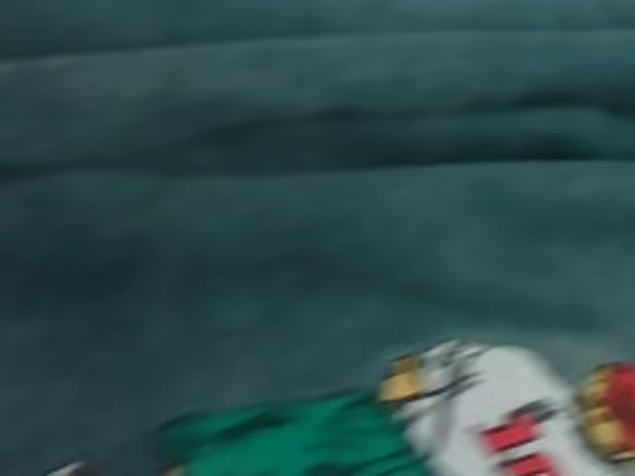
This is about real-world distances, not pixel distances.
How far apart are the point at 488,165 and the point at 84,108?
9.0 cm

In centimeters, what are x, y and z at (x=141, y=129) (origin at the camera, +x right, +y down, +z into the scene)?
(-3.3, -2.0, 27.3)

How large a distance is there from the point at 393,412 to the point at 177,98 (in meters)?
0.075

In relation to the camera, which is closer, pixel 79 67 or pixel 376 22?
pixel 79 67

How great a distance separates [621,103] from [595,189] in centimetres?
3.0

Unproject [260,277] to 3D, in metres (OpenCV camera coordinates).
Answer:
(-0.011, 0.008, 0.281)

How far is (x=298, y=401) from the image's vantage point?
0.277m

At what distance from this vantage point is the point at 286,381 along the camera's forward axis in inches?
10.92

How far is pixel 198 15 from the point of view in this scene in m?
0.313

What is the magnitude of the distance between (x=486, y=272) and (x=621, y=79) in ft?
0.217

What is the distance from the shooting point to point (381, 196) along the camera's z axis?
297 millimetres

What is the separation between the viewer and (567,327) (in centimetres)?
32.0

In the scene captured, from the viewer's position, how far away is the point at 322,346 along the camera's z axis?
284mm

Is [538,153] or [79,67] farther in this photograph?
[538,153]

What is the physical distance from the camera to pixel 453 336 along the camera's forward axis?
0.992 ft

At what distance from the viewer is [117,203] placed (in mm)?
269

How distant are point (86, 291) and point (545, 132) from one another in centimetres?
11.7

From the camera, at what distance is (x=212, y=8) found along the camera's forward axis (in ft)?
1.037

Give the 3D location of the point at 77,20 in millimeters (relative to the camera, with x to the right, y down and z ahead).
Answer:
(-48, -43, 294)

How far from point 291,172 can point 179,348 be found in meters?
0.046
